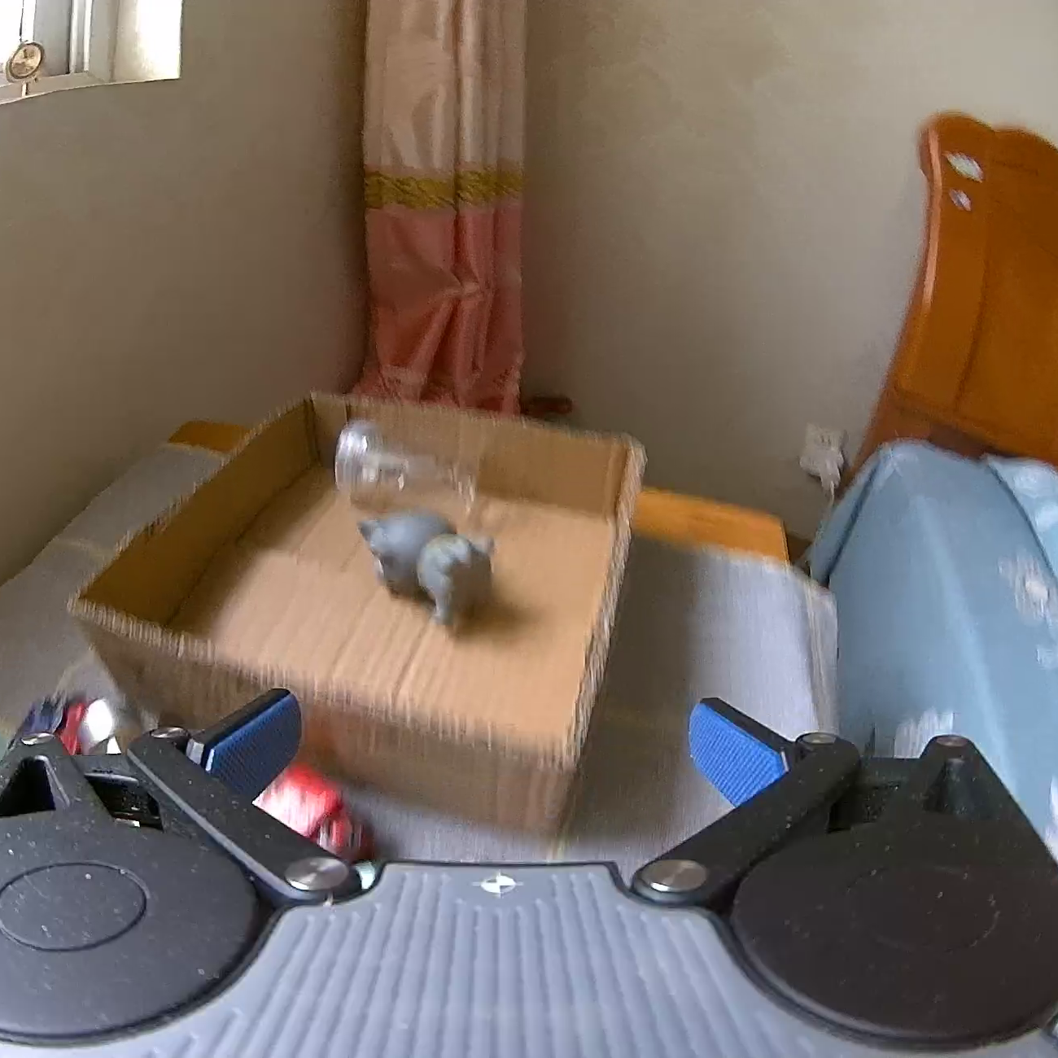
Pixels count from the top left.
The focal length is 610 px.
**Question:** Centered and lined up on top of the shallow cardboard box near (x=254, y=589), would the grey animal figurine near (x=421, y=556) extend past both ends of it?
**Answer:** no

**Question:** Would a small pan to the left move the shallow cardboard box near (x=254, y=589) closer to the edge of the picture?
**Answer:** no

**Question:** Would the test x < width / 2 evaluate to true for the shallow cardboard box near (x=254, y=589)?
**Answer:** yes

**Question:** If you moved each item into the custom-cut foam slot meant for the other, which would drop in easily, the grey animal figurine or the shallow cardboard box near (x=254, y=589)?
**Answer:** the grey animal figurine

